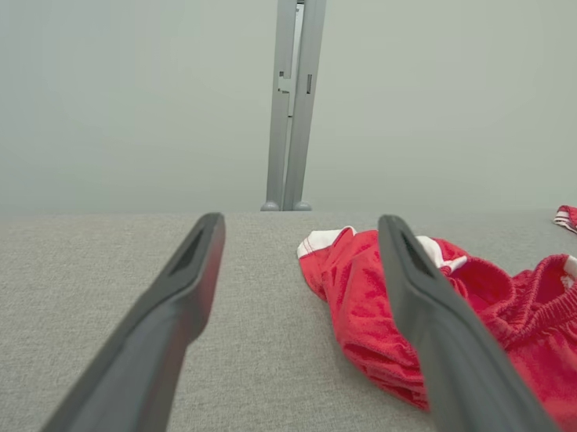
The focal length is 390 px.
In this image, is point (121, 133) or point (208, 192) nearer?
point (121, 133)

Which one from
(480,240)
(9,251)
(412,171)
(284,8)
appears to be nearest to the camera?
(9,251)

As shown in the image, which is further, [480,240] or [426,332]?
[480,240]

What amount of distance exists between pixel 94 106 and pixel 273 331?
0.570 m

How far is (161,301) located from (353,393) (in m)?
0.216

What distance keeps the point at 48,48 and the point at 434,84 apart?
0.700 meters

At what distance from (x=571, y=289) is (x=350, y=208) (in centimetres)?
61.5

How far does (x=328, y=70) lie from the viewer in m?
0.702

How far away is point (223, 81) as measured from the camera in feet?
2.233

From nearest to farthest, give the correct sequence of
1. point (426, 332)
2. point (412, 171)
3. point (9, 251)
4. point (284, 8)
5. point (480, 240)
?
point (426, 332), point (9, 251), point (480, 240), point (284, 8), point (412, 171)

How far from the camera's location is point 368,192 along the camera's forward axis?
0.843 meters

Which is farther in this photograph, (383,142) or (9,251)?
(383,142)

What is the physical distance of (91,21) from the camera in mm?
599

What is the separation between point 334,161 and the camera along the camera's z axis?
0.793m

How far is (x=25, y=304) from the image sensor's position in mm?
302

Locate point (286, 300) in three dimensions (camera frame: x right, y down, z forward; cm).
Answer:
(-0.1, 7.2, 32.7)

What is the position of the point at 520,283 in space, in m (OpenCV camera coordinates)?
(0.164, 0.048, 0.269)

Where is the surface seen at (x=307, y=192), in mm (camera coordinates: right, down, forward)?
(42, -51, 817)

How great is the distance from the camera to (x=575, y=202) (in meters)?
0.963

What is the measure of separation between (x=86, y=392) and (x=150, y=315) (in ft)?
0.056

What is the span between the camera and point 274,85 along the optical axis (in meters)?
0.700

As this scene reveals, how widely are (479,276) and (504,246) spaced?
0.720 feet

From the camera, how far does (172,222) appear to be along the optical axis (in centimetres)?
44.2
